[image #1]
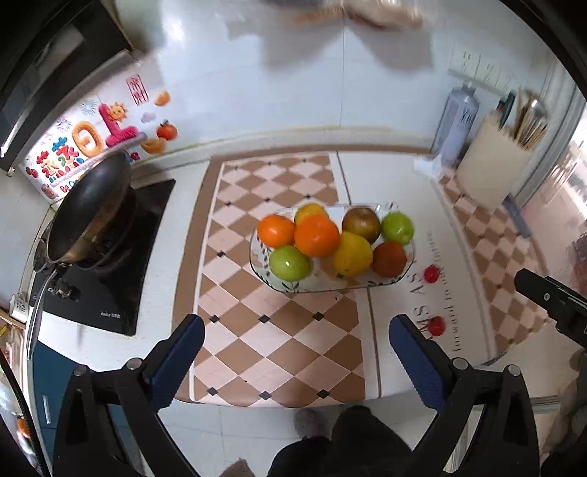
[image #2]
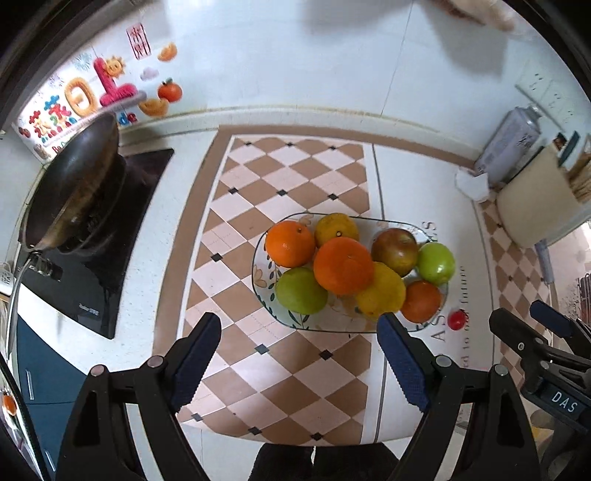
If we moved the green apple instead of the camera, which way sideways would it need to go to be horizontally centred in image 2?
left
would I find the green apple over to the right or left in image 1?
right
